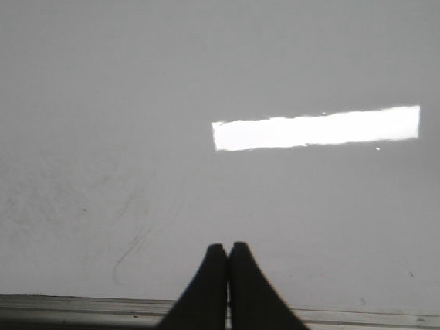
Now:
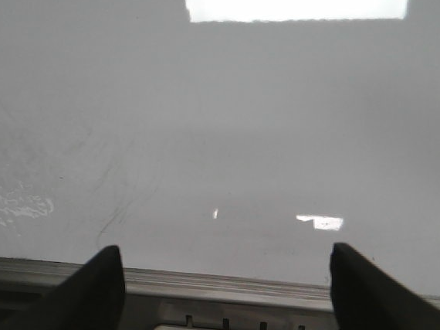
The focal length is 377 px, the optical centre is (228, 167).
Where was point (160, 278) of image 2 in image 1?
hidden
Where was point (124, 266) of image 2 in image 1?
[141, 297]
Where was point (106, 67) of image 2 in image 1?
[134, 112]
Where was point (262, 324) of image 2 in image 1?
out of view
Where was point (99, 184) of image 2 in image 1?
[121, 214]
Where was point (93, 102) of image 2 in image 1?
[121, 141]
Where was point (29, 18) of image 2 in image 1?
[73, 79]
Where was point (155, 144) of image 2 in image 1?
[176, 172]
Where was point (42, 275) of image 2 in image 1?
[53, 311]
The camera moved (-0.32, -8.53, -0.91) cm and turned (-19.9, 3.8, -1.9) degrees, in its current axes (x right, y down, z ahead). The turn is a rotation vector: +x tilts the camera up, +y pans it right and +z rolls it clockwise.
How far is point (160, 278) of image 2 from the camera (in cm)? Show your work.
In image 1: hidden, so can't triangulate
Estimated depth ≈ 29.6 cm
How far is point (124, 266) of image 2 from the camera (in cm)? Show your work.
In image 1: (141, 297)
Lens distortion: small
With the camera's turn undone = (141, 297) rotated by (19.9, -3.8, 1.9) degrees = (117, 159)
Shift in y = 159 - 266 = -107 px
Pixels from centre = 159 - 167 = -8 px
Depth = (focal length · move down - pixels from centre · move ahead) / shift = (377 · (-8.53) - (-8) · (-0.91)) / (-107) = (-3215.81 - 7.28) / (-107) = -3223.09 / (-107) = 30.1 cm
